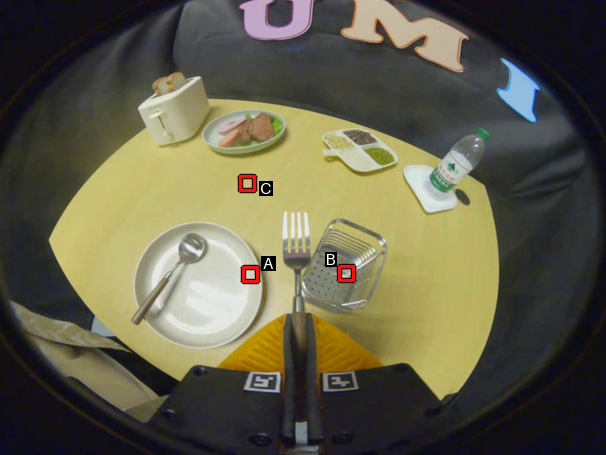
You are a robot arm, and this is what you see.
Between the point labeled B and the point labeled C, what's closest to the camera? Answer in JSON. {"result": "point labeled B"}
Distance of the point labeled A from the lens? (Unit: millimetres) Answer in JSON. {"result_mm": 291}
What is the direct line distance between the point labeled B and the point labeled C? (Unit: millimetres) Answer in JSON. {"result_mm": 273}
